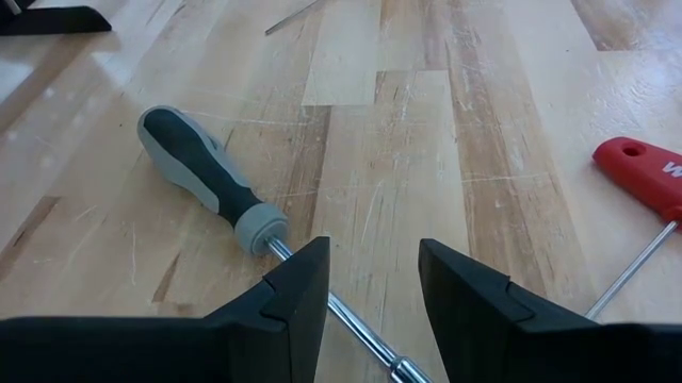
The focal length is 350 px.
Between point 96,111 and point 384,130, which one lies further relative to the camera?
point 96,111

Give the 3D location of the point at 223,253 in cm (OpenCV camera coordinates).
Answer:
(-5.5, 2.6, 15.8)

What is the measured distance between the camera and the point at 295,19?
27.6cm

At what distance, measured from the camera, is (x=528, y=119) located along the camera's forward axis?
0.187 m

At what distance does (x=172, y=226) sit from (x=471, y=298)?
0.149 metres

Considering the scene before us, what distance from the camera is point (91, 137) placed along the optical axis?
0.710 feet

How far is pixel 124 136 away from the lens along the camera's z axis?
21.4cm

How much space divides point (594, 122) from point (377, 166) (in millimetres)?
117

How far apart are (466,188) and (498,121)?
51 millimetres

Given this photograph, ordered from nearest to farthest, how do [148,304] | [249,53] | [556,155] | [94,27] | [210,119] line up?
[148,304] < [556,155] < [210,119] < [249,53] < [94,27]

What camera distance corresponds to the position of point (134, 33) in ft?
0.962

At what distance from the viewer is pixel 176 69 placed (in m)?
0.252

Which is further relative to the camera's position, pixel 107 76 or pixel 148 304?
pixel 107 76

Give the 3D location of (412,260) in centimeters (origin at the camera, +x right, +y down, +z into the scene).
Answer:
(2.9, 2.7, 14.6)

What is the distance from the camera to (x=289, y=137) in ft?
0.646

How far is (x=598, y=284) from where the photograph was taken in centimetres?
13.3

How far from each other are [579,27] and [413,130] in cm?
15.1

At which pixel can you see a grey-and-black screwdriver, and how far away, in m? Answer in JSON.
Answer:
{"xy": [204, 176], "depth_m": 0.155}
